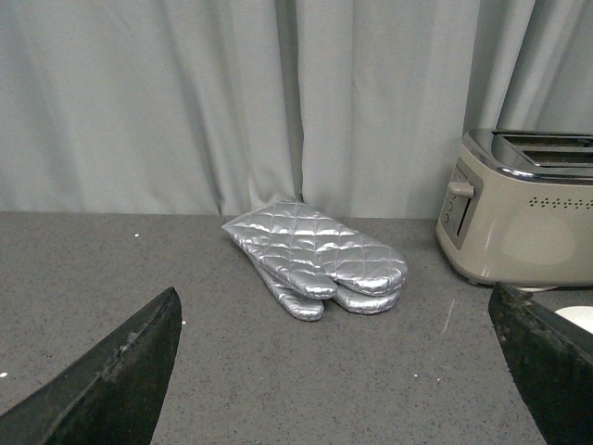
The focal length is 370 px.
The oven mitts at x=320, y=260 has a depth from the camera of 528 mm.
